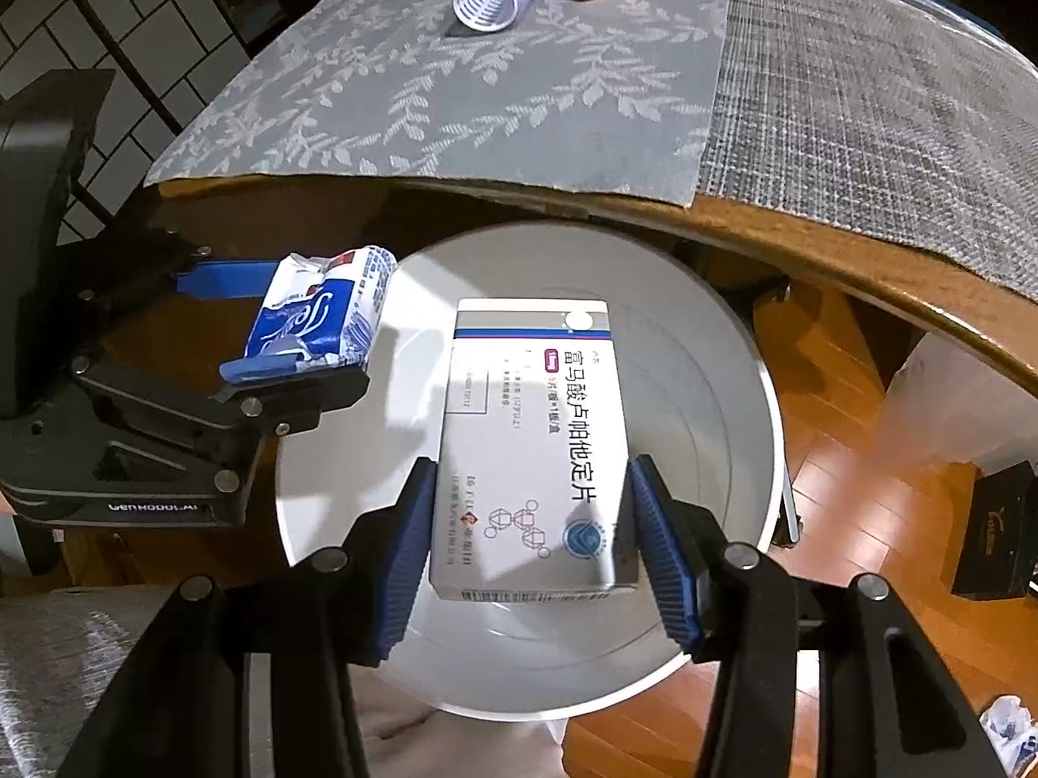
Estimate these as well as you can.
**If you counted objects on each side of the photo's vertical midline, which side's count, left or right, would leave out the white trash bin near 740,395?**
left

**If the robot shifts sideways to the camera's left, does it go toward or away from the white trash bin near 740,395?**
away from

